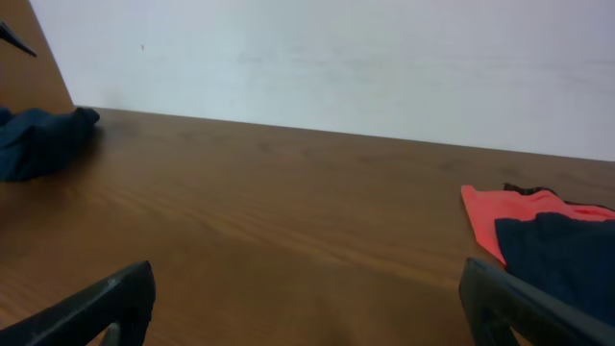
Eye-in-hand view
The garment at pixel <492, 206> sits forty centimetres from the camera.
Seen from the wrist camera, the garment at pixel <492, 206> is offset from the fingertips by twenty-four centimetres right.
